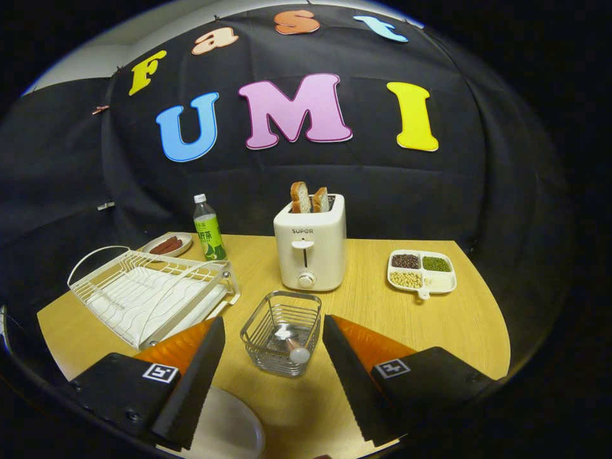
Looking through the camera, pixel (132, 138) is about 67.6 cm away.
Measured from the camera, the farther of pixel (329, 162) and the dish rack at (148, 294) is pixel (329, 162).
